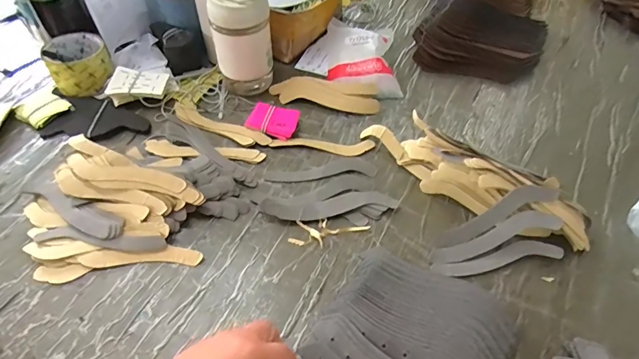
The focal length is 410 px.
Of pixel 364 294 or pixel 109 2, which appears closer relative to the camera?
pixel 364 294

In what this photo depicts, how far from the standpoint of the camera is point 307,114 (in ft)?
2.01

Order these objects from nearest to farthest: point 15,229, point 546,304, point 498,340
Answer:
1. point 498,340
2. point 546,304
3. point 15,229

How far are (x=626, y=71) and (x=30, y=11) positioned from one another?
986mm

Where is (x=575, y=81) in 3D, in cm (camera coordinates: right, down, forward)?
(42.0, -16.1, 67.4)

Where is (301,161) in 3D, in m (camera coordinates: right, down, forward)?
(-0.025, -0.025, 0.558)

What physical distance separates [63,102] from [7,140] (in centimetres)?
9.1

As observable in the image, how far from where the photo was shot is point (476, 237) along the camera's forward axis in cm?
48.0

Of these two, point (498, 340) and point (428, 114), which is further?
point (428, 114)

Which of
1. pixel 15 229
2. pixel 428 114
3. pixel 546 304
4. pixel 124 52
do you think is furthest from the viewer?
pixel 124 52

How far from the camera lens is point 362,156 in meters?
0.57

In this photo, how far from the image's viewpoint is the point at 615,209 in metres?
0.52

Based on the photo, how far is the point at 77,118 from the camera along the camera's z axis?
23.45 inches

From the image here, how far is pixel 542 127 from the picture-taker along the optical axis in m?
0.61

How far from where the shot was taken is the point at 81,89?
616 mm

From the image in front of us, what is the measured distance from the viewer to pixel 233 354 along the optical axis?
0.32 meters

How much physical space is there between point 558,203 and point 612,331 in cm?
14.1

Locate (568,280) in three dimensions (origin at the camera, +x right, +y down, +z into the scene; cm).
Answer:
(27.6, 11.2, 45.4)

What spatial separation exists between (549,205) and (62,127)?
651mm

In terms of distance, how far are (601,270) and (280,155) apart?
40.8 centimetres

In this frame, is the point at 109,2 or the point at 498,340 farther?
the point at 109,2

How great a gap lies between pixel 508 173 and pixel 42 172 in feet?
1.93

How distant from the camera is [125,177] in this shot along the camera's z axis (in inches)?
19.10
